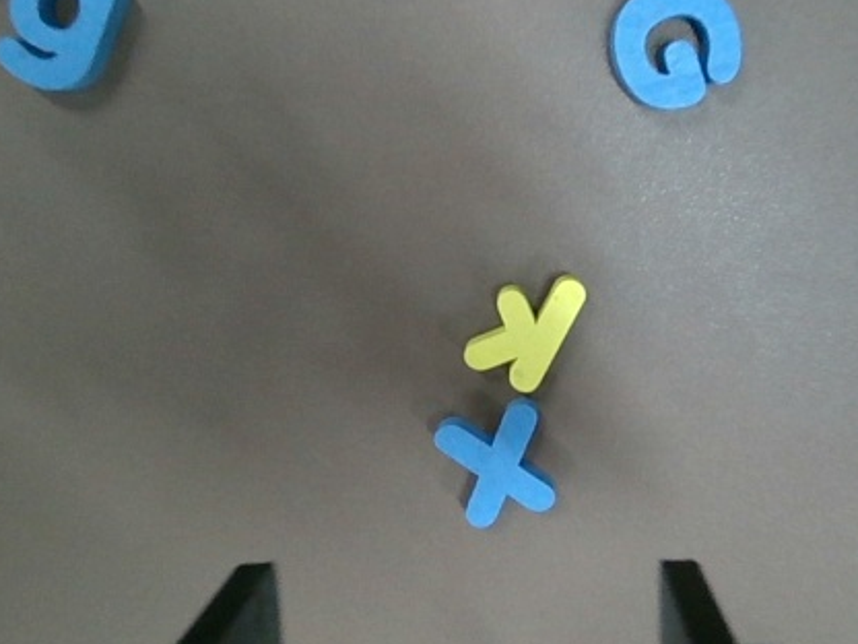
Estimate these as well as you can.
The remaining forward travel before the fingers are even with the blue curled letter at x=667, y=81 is 4.9 centimetres.
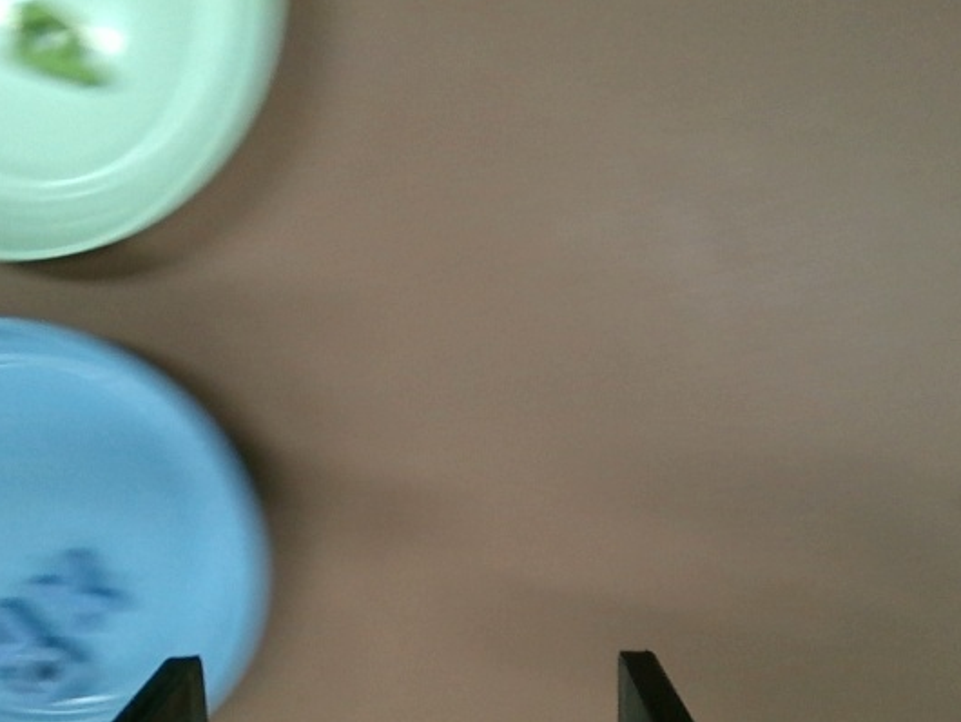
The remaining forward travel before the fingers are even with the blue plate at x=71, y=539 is 14.0 centimetres.
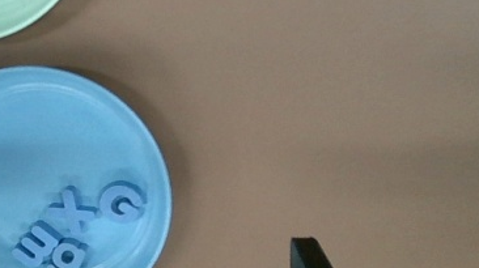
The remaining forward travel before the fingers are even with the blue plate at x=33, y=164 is 22.6 centimetres.
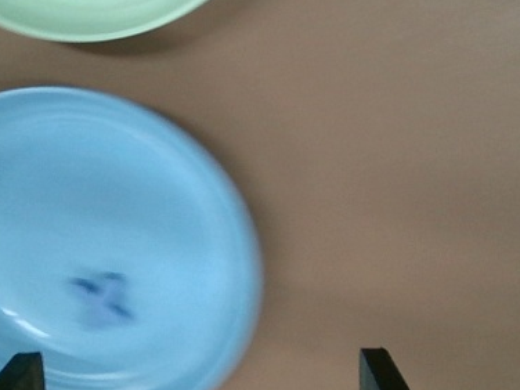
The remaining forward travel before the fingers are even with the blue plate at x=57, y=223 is 13.5 centimetres.
